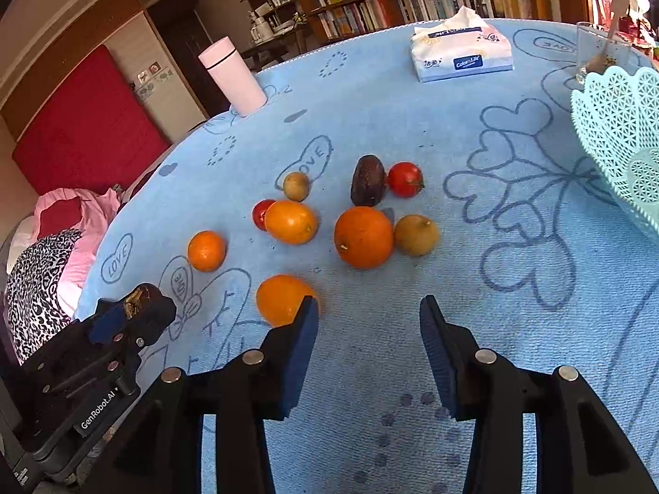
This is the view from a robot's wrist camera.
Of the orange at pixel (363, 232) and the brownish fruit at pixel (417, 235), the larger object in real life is the orange.
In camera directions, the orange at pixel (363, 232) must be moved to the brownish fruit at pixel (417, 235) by 0.032 m right, 0.001 m down and 0.001 m forward.
